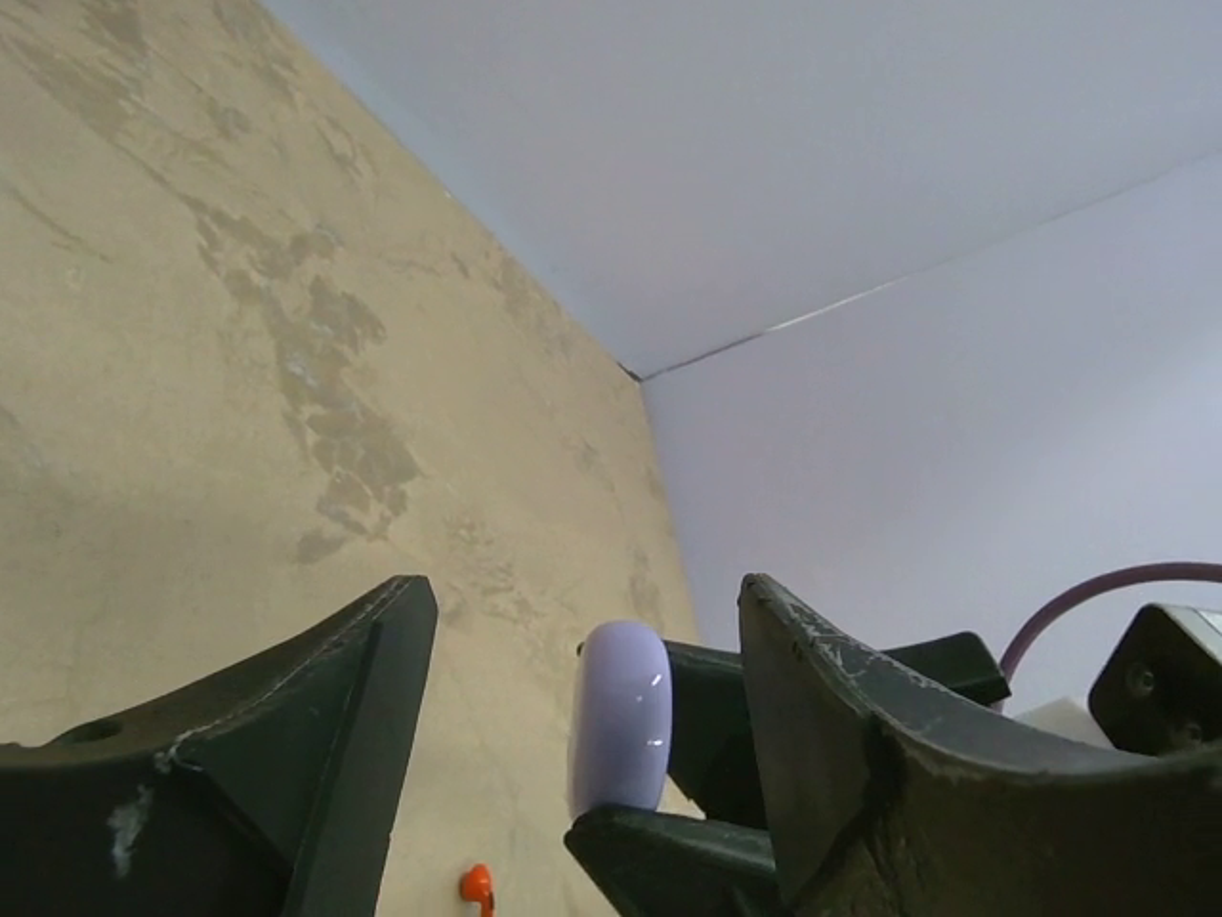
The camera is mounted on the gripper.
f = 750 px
Please check if the lilac case near (x=621, y=702)'s width goes beyond 1 centimeter. Yes or no?

yes

longest dimension the lilac case near (x=621, y=702)
Report lengths in cm.

3.8 centimeters

Estimate the distance between the camera and the lilac case near (x=621, y=702). Report lengths in cm.

15.6 centimeters

